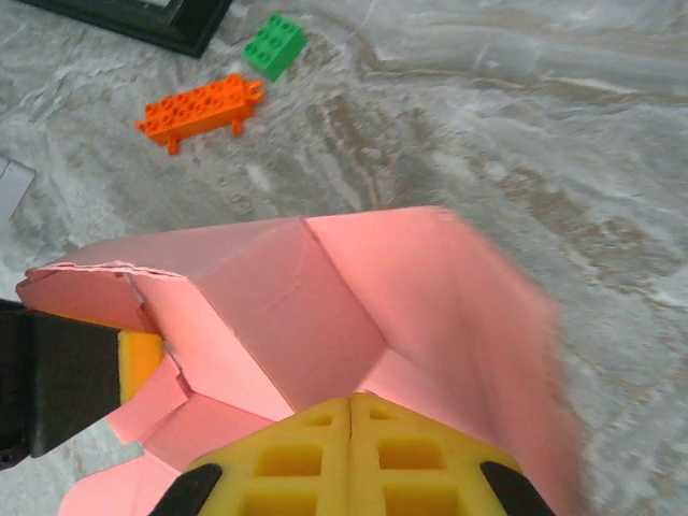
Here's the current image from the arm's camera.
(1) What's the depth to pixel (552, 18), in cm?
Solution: The depth is 31.9 cm.
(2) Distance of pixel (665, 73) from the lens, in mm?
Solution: Maybe 289 mm.
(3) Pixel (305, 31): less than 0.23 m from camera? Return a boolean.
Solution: False
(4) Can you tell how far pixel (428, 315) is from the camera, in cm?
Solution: Roughly 10.5 cm from the viewpoint.
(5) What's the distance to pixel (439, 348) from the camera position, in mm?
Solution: It's about 108 mm away.
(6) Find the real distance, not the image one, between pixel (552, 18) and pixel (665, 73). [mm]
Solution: They're about 90 mm apart.
